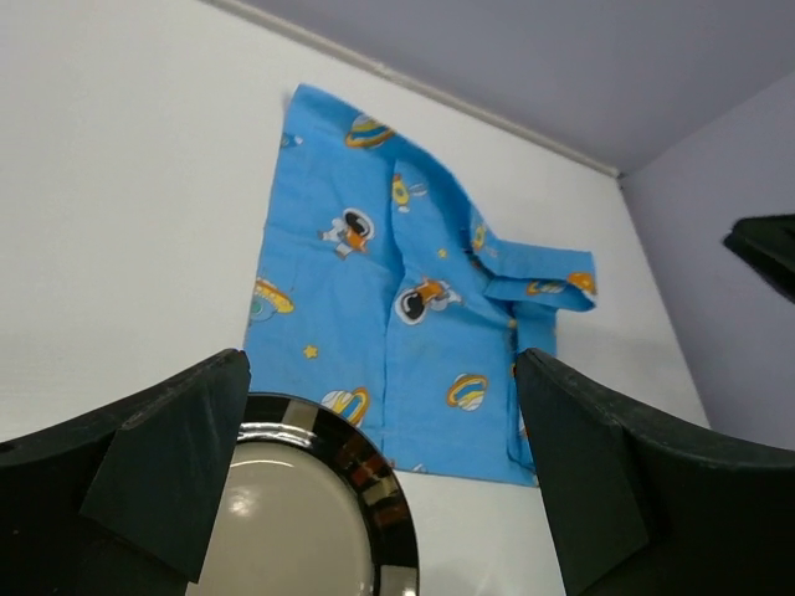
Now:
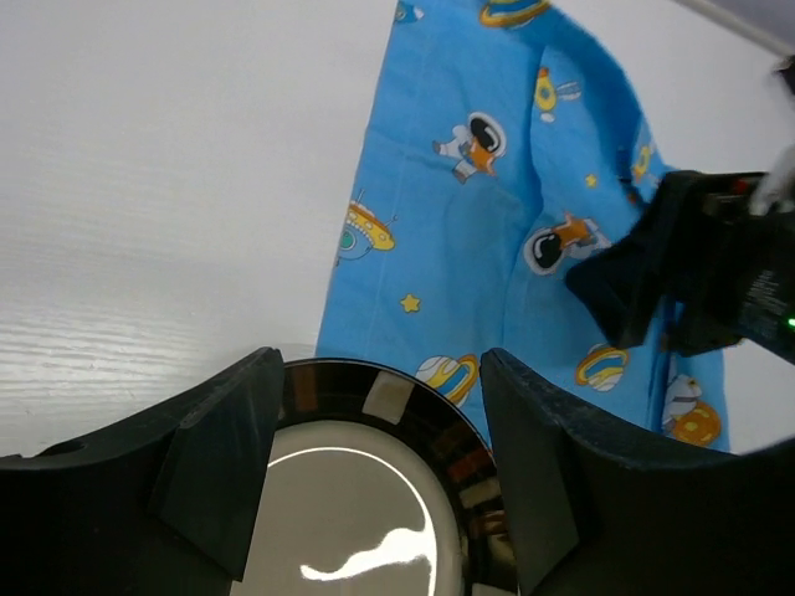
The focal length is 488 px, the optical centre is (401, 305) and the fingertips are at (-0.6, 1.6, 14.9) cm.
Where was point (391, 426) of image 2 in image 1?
[302, 443]
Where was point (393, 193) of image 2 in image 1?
[289, 270]
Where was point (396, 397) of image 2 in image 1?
[305, 420]
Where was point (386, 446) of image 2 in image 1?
[299, 459]
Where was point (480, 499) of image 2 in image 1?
[378, 497]
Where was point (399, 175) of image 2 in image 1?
[293, 257]
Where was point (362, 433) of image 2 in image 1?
[278, 451]
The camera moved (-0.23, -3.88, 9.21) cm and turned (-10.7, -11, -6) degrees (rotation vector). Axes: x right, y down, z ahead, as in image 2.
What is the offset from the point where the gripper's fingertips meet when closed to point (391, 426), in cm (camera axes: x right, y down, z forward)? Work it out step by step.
In image 1: (302, 443)
Lens distortion: small
Without the rotation = (302, 443) rotated by (10.7, 11, 6) degrees = (390, 341)
Shift in y = 341 − 426 = -85 px
Pixels from centre = 341 − 305 = 36 px
Depth = (focal length × move down − pixels from centre × move ahead) / shift = (488 × (-3.88) − 36 × 9.21) / (-85) = (-1893.44 − 331.56) / (-85) = -2225 / (-85) = 26.2 cm
Right of the camera = (x − centre x) × depth / focal length = (391 − 401) × 26.2 / 488 = -0.5 cm
Down from the camera = (y − centre y) × depth / focal length = (426 − 305) × 26.2 / 488 = 6.5 cm
From the fingertips = (right, down, depth) − fingertips = (-0.5, 6.5, 26.2) − (-0.6, 1.6, 14.9) = (0.1, 4.9, 11.3) cm
Between the fingers? no
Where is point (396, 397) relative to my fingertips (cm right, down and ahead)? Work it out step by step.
In image 1: (305, 420)
Lens distortion: small
Without the rotation = (305, 420) rotated by (10.7, 11, 6) degrees = (395, 320)
Shift in y = 320 − 397 = -77 px
Pixels from centre = 320 − 305 = 15 px
Depth = (focal length × move down − pixels from centre × move ahead) / shift = (488 × (-3.88) − 15 × 9.21) / (-77) = (-1893.44 − 138.15) / (-77) = -2031.59 / (-77) = 26.4 cm
Right of the camera = (x − centre x) × depth / focal length = (396 − 401) × 26.4 / 488 = -0.3 cm
Down from the camera = (y − centre y) × depth / focal length = (397 − 305) × 26.4 / 488 = 5.0 cm
From the fingertips = (right, down, depth) − fingertips = (-0.3, 5.0, 26.4) − (-0.6, 1.6, 14.9) = (0.3, 3.4, 11.5) cm
Between the fingers? no
